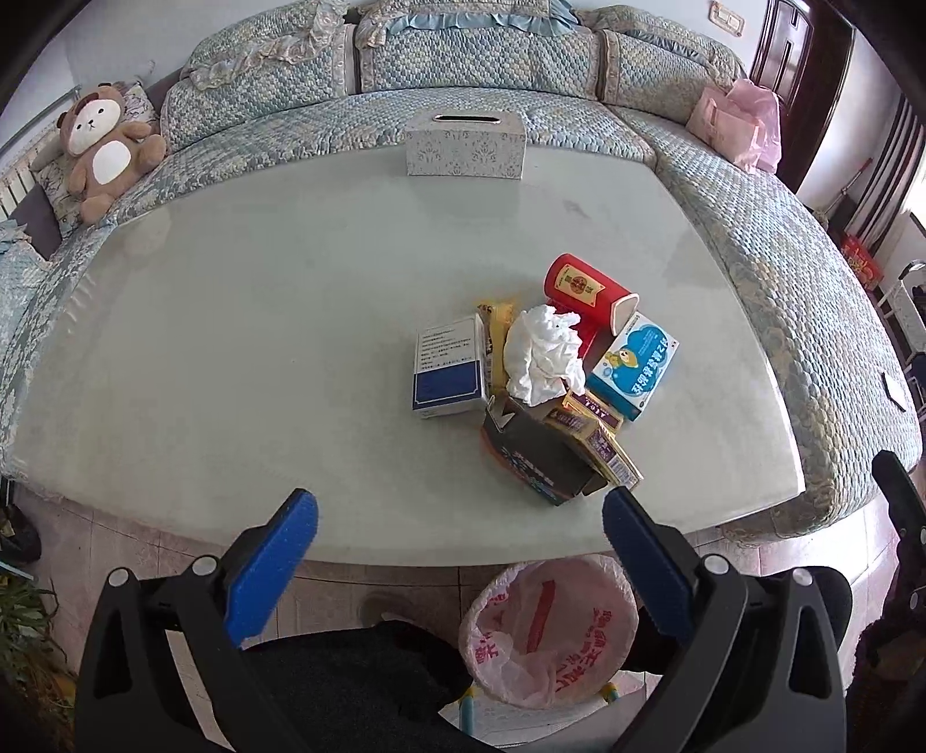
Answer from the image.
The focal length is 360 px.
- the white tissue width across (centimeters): 6
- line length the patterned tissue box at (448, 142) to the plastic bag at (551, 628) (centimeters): 87
